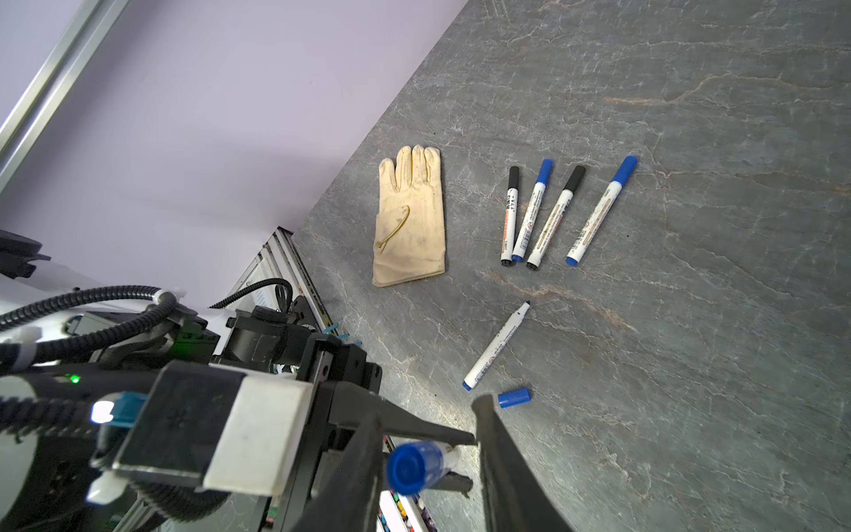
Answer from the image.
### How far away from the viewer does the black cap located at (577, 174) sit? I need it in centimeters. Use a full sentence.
Along the camera's viewing axis, the black cap located at (577, 174) is 37.3 centimeters out.

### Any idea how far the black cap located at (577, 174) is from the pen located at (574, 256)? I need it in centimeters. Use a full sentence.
distance from the black cap located at (577, 174) to the pen located at (574, 256) is roughly 10.2 centimeters

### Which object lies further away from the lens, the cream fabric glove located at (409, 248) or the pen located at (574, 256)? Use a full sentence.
From the camera's viewpoint, the farther of the cream fabric glove located at (409, 248) and the pen located at (574, 256) is the cream fabric glove.

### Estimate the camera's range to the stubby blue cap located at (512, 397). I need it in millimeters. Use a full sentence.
The estimated depth of the stubby blue cap located at (512, 397) from the camera is 326 millimeters.

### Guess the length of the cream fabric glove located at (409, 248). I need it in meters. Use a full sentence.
At its longest, the cream fabric glove located at (409, 248) measures roughly 0.231 meters.

